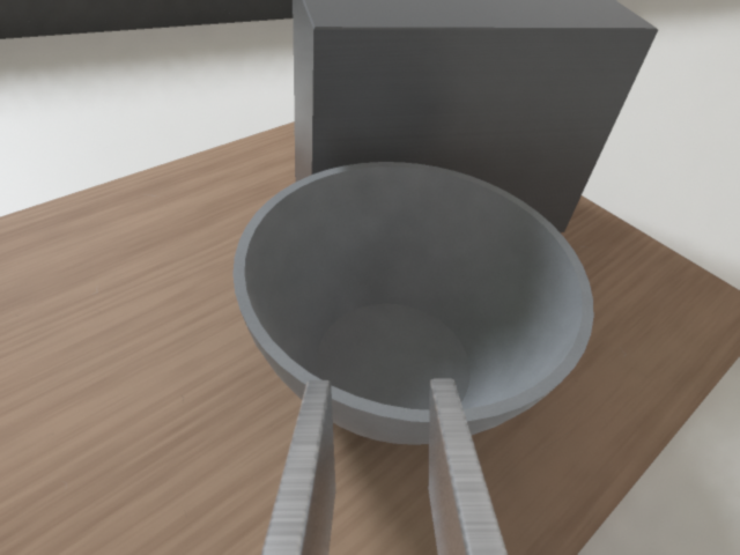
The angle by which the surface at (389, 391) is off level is 0 deg.
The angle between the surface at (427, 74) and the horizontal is 90 deg.
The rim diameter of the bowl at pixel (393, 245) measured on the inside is 14 cm.
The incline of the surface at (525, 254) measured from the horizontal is 73 deg.
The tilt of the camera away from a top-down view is 45 deg.
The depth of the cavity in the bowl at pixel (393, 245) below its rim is 7 cm.
